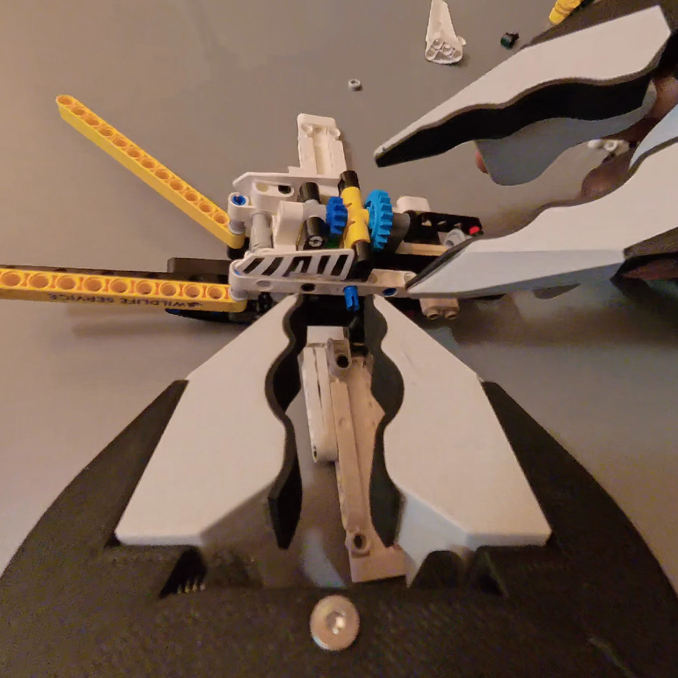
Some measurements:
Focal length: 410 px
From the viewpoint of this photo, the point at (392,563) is 14.2 cm away.
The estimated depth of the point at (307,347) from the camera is 17.3 cm.
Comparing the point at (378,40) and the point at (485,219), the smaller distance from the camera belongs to the point at (485,219).
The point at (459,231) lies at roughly 17.4 cm from the camera.
